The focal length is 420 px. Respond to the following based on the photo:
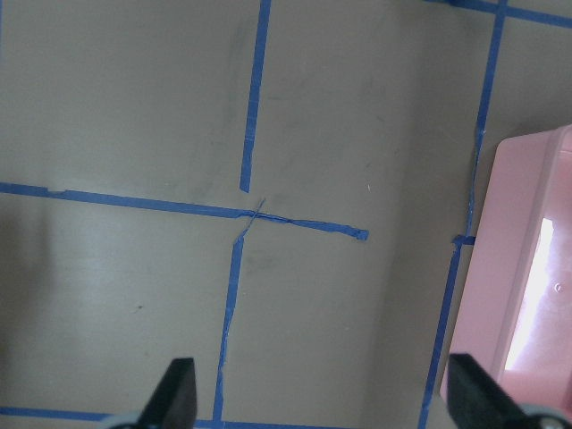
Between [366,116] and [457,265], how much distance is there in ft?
0.63

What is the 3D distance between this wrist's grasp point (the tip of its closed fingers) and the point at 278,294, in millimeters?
283

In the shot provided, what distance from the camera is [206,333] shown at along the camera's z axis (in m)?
0.44

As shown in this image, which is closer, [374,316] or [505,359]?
[505,359]

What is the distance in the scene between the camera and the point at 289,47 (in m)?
0.41

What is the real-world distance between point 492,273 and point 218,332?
0.28 m

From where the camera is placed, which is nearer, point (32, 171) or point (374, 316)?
point (32, 171)

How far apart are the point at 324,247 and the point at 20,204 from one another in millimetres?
306

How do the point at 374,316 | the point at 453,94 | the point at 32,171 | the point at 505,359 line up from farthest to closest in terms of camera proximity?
the point at 374,316 > the point at 453,94 > the point at 32,171 > the point at 505,359

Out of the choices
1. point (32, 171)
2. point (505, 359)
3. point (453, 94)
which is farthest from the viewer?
point (453, 94)

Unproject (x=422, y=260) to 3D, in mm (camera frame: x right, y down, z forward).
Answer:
(147, 49, 451)

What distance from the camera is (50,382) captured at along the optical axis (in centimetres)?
43.2

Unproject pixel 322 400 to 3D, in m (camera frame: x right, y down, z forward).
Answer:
(0.039, 0.207, 0.464)

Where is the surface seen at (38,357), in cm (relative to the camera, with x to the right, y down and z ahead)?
(-25.7, 14.6, 42.7)

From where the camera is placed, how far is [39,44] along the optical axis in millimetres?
384

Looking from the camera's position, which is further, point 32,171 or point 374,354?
point 374,354

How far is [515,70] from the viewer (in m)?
0.43

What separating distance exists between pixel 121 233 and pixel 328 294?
0.22 metres

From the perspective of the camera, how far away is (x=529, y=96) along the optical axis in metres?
0.43

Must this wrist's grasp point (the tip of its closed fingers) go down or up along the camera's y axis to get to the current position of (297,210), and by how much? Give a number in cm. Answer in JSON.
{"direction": "up", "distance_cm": 6.3}

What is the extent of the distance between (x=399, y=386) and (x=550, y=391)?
18.7 cm

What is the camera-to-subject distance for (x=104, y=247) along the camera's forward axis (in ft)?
1.37

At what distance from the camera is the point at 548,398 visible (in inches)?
19.29

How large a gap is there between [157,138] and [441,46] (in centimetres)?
29.9

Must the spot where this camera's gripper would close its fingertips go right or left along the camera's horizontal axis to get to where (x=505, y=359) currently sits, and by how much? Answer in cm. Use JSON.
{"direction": "right", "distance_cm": 18.3}

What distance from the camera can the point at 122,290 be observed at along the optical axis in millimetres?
425

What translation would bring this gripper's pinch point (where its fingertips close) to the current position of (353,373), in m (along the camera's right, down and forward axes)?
(0.062, 0.118, 0.302)
